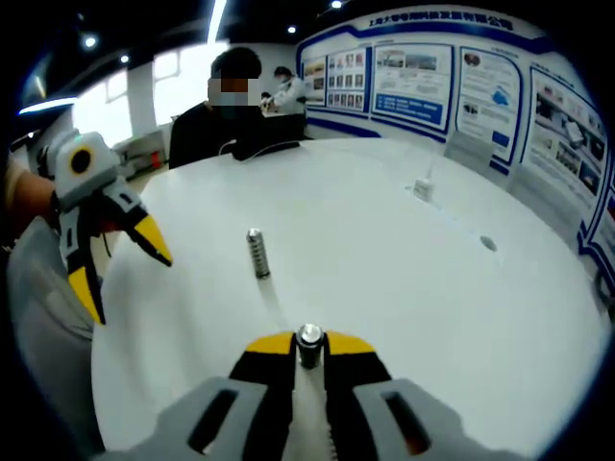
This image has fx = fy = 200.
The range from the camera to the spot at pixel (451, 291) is 0.185 metres.
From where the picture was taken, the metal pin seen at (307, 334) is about 0.111 metres away.
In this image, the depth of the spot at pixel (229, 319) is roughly 0.164 metres.
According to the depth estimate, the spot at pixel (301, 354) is 0.118 metres from the camera.
